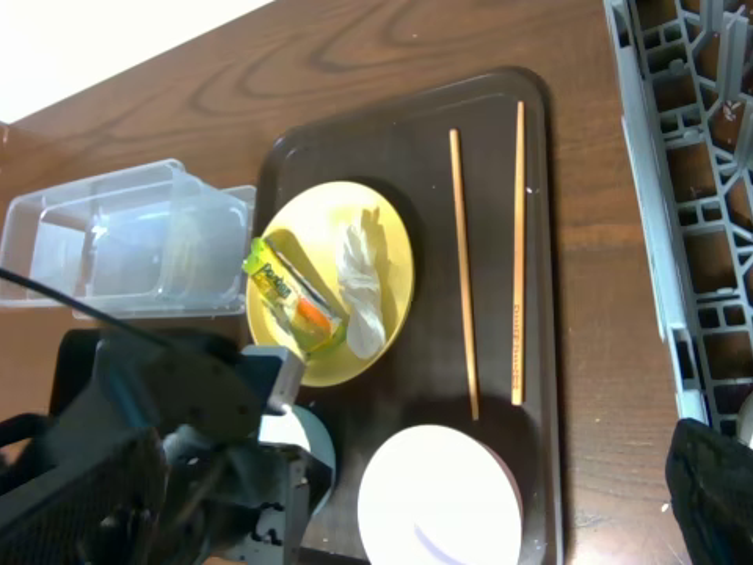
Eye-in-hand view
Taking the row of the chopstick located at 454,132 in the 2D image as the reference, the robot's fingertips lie below it.
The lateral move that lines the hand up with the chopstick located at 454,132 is 3.8 cm right.
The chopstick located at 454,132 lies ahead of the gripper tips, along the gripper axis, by 37.7 cm.
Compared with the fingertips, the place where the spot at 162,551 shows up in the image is lower.
